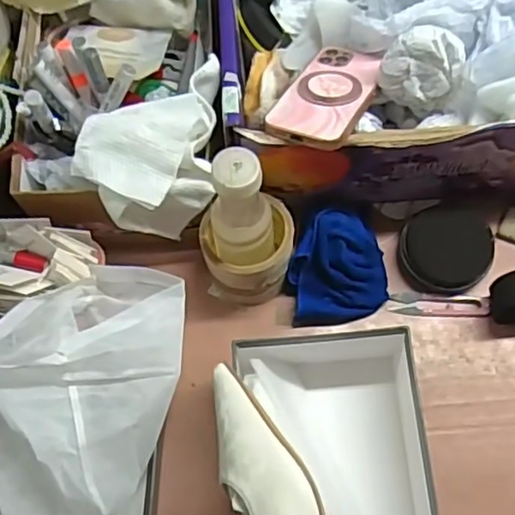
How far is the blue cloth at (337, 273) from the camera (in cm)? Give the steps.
Edge pixels: (336, 206), (336, 325)
Real size parallel to the image plane ≈ 11.9 cm
Size in pixels = 325 − 206 = 119 px
Focal length ≈ 620 px
Depth = focal length × real size / size in pixels = 620 × 11.9 / 119 = 62.0 cm
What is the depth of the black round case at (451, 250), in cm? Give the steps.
Edge pixels: (396, 250), (494, 250)
Real size parallel to the image plane ≈ 10.1 cm
Size in pixels = 494 − 396 = 98 px
Depth = focal length × real size / size in pixels = 620 × 10.1 / 98 = 63.9 cm
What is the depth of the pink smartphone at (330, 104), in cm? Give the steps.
Edge pixels: (365, 54), (295, 141)
Real size parallel to the image plane ≈ 10.3 cm
Size in pixels = √((365 − 295)² + (141 − 54)²) = 112 px
Depth = focal length × real size / size in pixels = 620 × 10.3 / 112 = 57.0 cm
